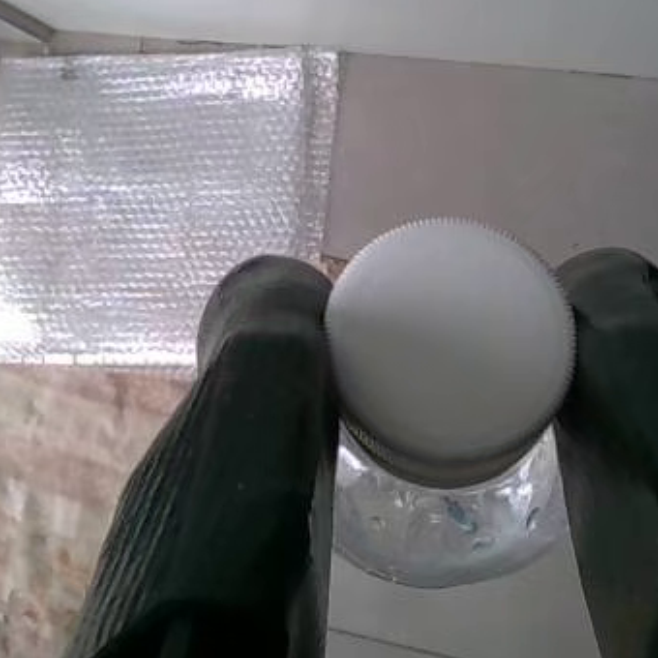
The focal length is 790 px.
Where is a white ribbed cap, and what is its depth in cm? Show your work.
Location: (448, 322)
Edges: (430, 221), (479, 480)
Size in the image = √((479 − 430)² + (480 − 221)²) = 264 px
Actual size ≈ 2.8 cm
Distance from the camera = focal length × actual size / size in the image = 790 × 2.8 / 264 = 8.4 cm
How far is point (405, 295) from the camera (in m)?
0.08
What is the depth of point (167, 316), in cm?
69.6
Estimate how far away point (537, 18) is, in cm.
52.8
